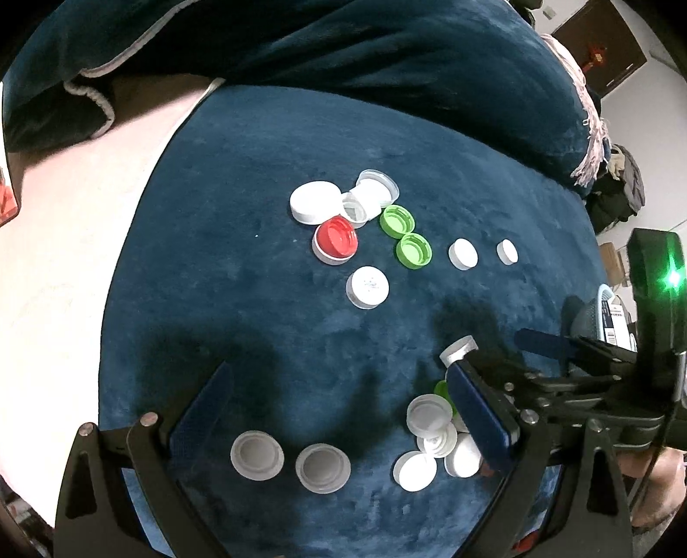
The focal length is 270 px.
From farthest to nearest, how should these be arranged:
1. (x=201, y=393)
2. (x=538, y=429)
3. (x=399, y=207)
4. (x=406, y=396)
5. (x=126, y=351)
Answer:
(x=399, y=207) → (x=406, y=396) → (x=126, y=351) → (x=201, y=393) → (x=538, y=429)

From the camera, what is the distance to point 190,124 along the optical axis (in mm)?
213

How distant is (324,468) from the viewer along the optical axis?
13.5 cm

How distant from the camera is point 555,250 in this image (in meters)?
0.384

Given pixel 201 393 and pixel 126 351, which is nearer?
pixel 201 393

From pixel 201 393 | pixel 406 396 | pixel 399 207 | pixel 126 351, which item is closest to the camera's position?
pixel 201 393

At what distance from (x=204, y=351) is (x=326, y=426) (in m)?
0.093

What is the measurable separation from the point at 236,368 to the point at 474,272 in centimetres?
24.2

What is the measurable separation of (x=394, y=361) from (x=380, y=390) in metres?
0.024

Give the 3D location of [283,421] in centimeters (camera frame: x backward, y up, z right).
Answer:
(-14.8, -8.9, -3.8)

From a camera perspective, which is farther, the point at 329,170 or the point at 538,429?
the point at 329,170

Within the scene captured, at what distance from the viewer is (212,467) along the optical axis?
119 mm

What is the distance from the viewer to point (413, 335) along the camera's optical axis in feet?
0.671

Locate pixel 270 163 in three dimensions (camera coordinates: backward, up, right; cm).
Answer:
(-22.4, 10.7, -6.7)

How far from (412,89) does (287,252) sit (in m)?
0.324

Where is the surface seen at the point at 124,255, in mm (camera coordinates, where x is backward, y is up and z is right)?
(-146, 19, -159)

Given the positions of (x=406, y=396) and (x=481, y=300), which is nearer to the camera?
(x=406, y=396)

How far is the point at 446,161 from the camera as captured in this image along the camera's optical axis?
0.337 meters

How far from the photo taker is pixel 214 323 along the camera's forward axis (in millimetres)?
157

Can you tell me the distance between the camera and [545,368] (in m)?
0.253

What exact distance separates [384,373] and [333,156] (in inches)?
8.35

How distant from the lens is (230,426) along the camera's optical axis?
0.135 m

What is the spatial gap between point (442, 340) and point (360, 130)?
259 mm
